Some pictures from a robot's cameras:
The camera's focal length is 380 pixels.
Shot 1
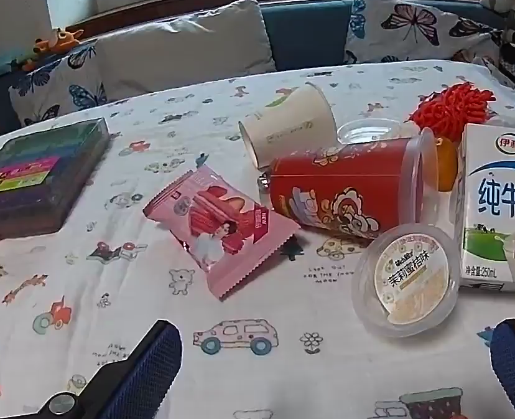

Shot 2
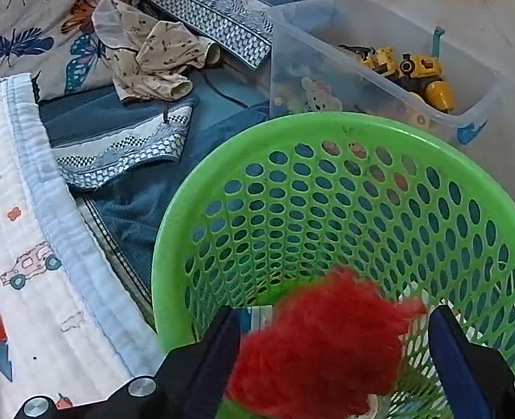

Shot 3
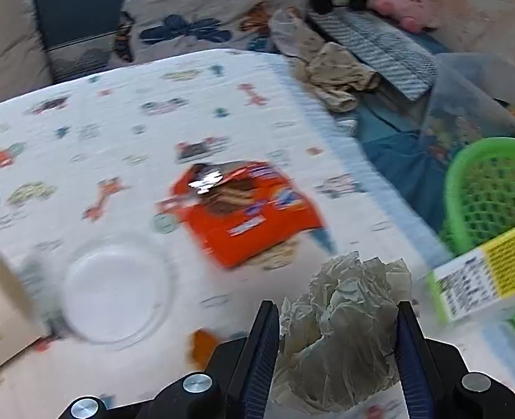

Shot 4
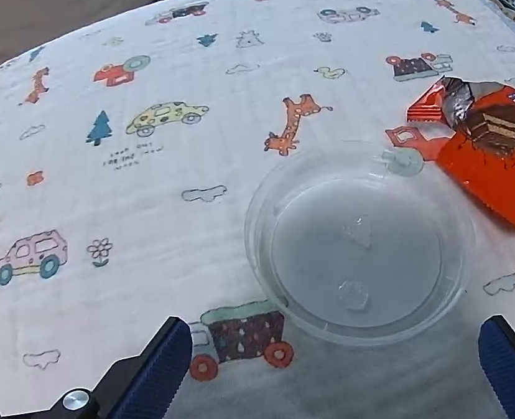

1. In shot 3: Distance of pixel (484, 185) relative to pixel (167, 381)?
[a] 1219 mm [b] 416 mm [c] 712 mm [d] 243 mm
[b] 416 mm
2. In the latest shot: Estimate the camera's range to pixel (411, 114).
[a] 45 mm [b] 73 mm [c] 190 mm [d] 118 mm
[c] 190 mm
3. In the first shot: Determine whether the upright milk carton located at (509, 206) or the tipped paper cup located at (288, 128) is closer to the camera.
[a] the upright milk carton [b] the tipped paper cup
[a] the upright milk carton
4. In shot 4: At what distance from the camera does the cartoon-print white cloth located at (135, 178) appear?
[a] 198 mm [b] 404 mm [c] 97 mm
[a] 198 mm
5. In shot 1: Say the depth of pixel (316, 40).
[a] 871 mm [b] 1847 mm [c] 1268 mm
[c] 1268 mm
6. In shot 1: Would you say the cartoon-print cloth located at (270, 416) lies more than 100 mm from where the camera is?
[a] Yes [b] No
[a] Yes
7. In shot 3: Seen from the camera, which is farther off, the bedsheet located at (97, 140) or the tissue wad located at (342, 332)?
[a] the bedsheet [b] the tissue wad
[a] the bedsheet
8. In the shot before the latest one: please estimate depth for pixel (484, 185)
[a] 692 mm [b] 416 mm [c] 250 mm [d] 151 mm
[b] 416 mm
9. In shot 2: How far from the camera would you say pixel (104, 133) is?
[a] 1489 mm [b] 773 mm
[b] 773 mm
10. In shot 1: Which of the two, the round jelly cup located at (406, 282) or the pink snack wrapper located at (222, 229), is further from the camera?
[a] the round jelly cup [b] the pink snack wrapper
[b] the pink snack wrapper
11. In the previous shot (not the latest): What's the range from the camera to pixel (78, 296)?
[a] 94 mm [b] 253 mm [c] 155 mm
[b] 253 mm
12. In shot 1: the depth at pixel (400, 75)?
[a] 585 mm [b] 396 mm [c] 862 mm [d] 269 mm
[a] 585 mm
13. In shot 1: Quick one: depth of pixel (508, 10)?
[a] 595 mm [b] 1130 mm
[b] 1130 mm
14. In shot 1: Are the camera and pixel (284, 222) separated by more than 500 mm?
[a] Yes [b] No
[b] No
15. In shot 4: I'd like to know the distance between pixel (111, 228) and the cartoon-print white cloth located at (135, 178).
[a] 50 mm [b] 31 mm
[b] 31 mm
